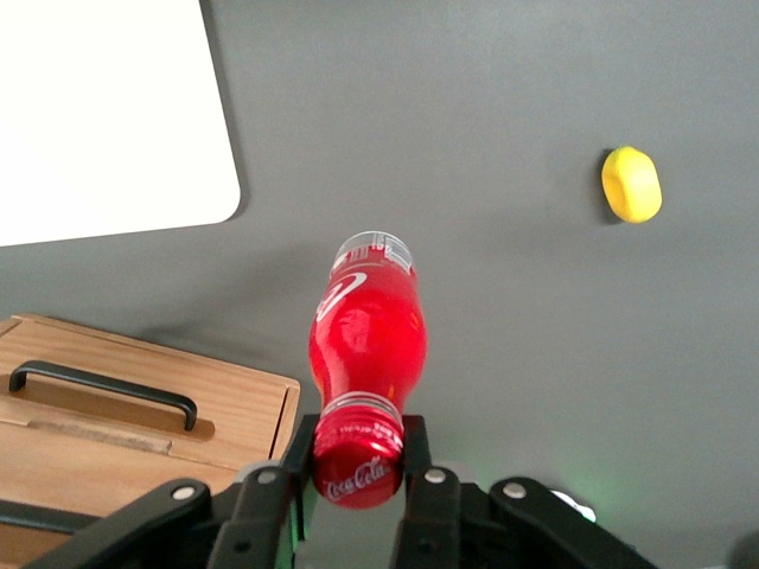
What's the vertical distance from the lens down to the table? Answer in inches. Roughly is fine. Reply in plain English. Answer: It's 20 in up.
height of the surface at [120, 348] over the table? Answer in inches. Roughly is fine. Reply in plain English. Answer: Its height is 1 in.
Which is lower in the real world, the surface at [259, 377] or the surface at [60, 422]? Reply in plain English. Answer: It's the surface at [259, 377].
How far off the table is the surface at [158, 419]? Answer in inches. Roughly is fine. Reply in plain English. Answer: It's 5 in up.
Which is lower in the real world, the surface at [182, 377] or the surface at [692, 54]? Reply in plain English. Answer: The surface at [692, 54] is lower.
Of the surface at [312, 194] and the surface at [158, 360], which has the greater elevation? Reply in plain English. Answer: The surface at [158, 360] is higher.
